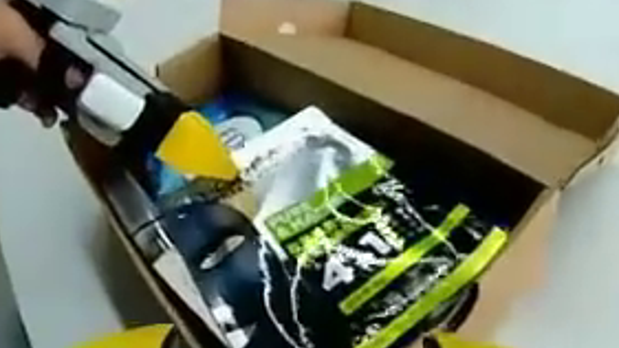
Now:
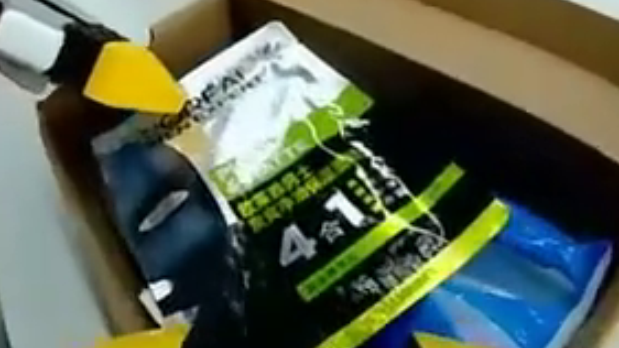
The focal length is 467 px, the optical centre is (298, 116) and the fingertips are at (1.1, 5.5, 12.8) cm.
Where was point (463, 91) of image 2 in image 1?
[414, 125]
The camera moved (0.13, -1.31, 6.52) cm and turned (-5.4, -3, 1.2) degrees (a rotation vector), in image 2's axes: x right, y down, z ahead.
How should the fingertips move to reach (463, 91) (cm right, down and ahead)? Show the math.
Same point in image 1: (414, 125)
Lens distortion: too large to triangulate
Depth ~ 17.7 cm
Right of the camera ~ 6.6 cm
Down from the camera ~ -1.0 cm
Offset = (right, down, depth) - fingertips = (6.6, -1.0, 17.7) - (1.1, 5.5, 12.8) = (5.5, -6.5, 4.9) cm
Would the fingertips close on that exact spot? no
